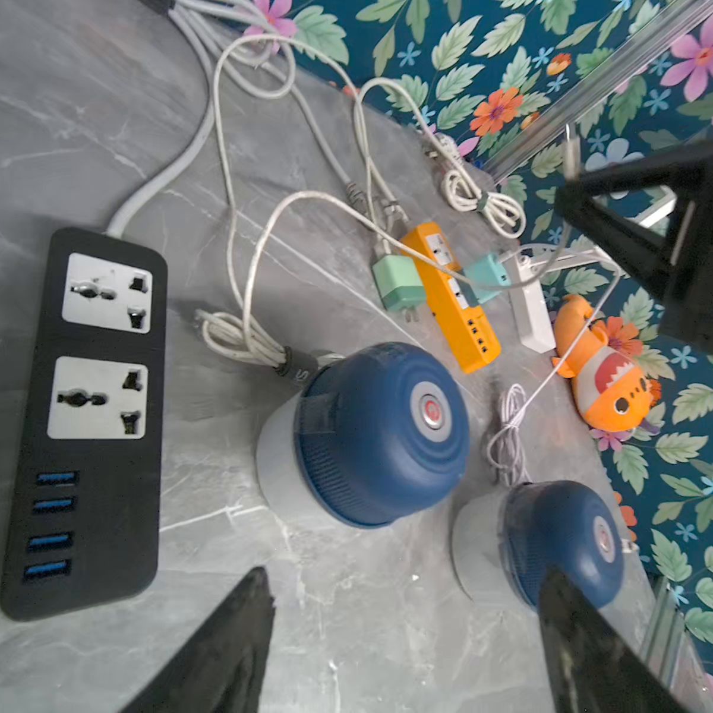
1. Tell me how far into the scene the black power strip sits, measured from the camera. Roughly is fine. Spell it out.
Fifteen centimetres
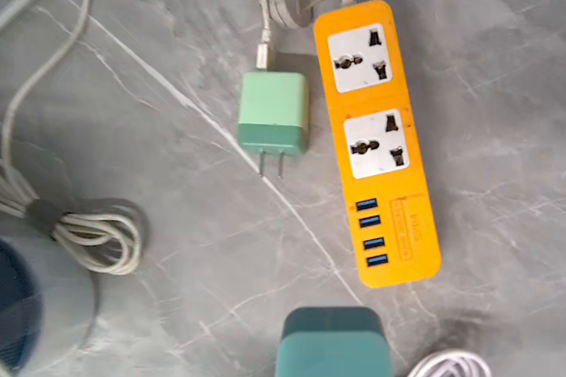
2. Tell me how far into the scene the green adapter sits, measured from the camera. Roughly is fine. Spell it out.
Twenty-six centimetres
